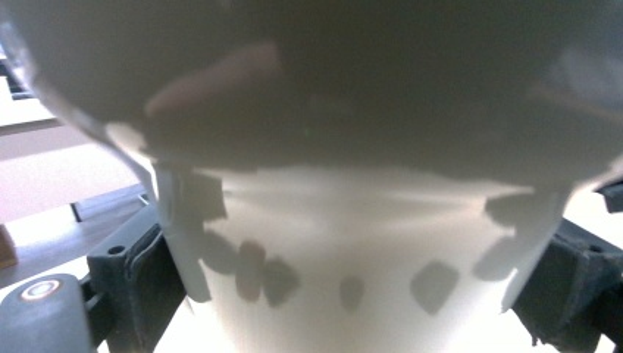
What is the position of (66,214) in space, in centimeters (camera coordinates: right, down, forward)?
(-147.0, 22.4, 190.1)

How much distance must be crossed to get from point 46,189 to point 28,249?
0.588 m

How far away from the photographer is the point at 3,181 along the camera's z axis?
1139mm

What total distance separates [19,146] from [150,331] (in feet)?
4.860

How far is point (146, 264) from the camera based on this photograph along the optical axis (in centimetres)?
6.6

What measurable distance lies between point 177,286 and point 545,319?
86 mm

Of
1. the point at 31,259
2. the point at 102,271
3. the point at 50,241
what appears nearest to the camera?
the point at 102,271

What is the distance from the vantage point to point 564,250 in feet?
0.215

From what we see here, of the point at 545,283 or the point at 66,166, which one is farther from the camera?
the point at 66,166

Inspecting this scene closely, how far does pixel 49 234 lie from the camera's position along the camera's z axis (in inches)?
66.20

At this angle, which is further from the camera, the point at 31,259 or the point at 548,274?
the point at 31,259

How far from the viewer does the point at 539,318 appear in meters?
0.072

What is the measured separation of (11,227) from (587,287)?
2470 millimetres

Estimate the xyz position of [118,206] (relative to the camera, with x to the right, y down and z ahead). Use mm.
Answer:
(-1192, 184, 1957)

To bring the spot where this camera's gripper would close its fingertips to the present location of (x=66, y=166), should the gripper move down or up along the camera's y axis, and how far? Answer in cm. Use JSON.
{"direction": "up", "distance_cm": 4.6}

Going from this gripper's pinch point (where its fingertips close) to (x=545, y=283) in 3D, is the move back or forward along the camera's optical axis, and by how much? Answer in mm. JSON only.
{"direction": "back", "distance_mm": 43}

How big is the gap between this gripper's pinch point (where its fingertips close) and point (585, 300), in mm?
70

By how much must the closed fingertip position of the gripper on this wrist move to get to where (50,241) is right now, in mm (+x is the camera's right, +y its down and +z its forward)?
(-1344, 326, 1505)

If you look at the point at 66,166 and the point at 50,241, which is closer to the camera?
the point at 66,166

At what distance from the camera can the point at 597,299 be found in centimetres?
6.4

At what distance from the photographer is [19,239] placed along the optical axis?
1.657m

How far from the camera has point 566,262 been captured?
65mm

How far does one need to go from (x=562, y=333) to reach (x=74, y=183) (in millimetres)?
1579

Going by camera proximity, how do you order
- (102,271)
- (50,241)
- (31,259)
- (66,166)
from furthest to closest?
(50,241) → (31,259) → (66,166) → (102,271)

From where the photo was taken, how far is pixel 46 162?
1.201 meters

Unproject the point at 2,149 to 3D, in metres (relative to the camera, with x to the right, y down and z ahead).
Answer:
(-1.085, -0.096, 1.112)
